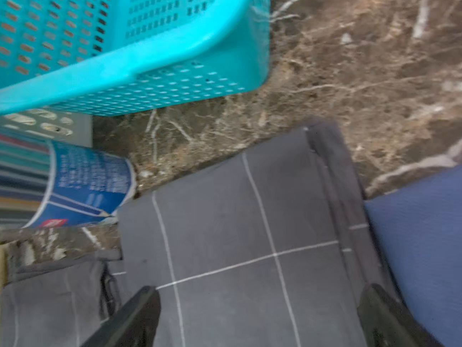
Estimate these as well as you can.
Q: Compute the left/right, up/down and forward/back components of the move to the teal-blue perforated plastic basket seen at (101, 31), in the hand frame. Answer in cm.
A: 18.2 to the left, 9.2 up, 24.7 forward
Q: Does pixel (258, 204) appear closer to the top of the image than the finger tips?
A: yes
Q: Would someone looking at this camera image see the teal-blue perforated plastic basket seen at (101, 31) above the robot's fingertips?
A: yes
